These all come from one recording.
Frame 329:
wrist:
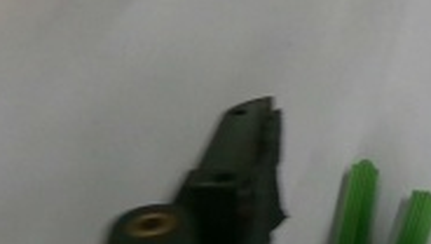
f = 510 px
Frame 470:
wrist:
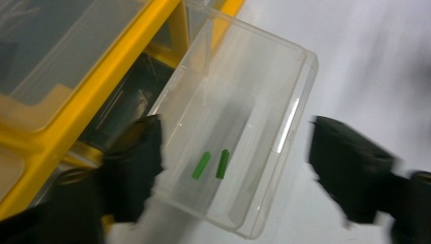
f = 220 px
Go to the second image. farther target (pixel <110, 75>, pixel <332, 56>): Pixel <332, 56>.
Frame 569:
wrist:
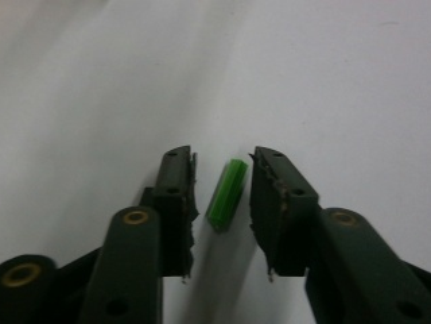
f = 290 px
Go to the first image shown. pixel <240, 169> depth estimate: 7.7 centimeters.
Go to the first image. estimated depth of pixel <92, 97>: 14.0 centimeters.
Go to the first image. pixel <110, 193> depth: 12.6 centimeters.
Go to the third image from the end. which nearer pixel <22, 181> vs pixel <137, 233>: Pixel <137, 233>.
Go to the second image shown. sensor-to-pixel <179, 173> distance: 21.1 centimeters.
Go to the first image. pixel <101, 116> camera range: 13.7 centimeters.
